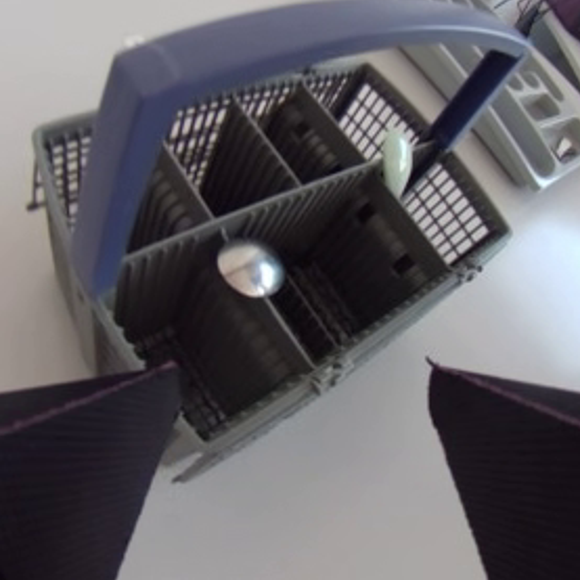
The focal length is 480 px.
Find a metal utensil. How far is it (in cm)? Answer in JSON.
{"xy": [250, 266], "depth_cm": 20.2}
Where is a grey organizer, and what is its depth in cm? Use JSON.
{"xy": [528, 128], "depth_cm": 53.9}
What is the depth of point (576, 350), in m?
0.42
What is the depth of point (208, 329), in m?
0.23
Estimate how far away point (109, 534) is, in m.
0.07
